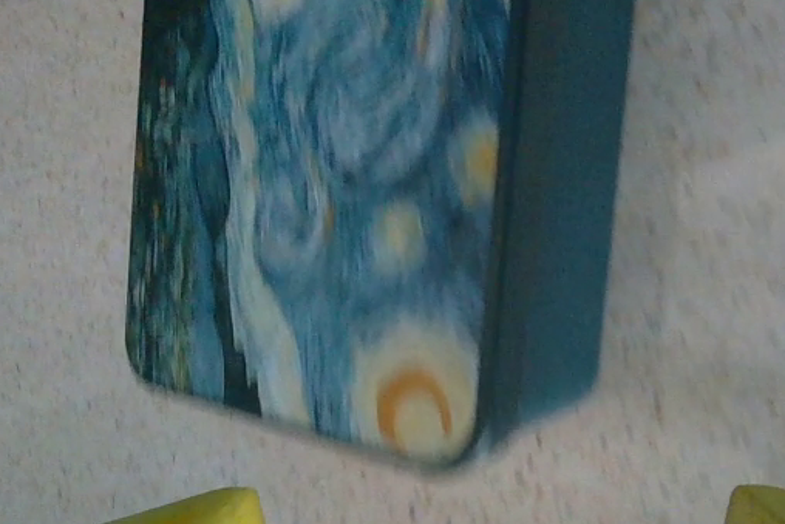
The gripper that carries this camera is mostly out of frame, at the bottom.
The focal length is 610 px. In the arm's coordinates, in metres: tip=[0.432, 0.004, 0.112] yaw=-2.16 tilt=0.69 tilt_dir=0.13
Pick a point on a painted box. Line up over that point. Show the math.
Painted box: at (345, 178)
Where the gripper would land: (650, 418)
Error right in the image: about -0.049 m
Error up in the image: about 0.063 m
Image right, in the arm's axes = (cos(yaw), sin(yaw)) = (cos(-2.16), sin(-2.16)) = (-0.556, -0.831)
Image up, in the arm's axes = (-sin(yaw), cos(yaw)) = (0.831, -0.556)
Move = error right * image right + error up * image up = -0.049 * (-0.556, -0.831) + 0.063 * (0.831, -0.556) = (0.080, 0.006) m
Goal = tip + move = (0.432, 0.004) + (0.080, 0.006) = (0.512, 0.010) m
Distance to move = sqrt(0.080^2 + 0.006^2) = 0.080 m
Lined up before the move (within 0.02 m)? 0.080 >= 0.02, so no
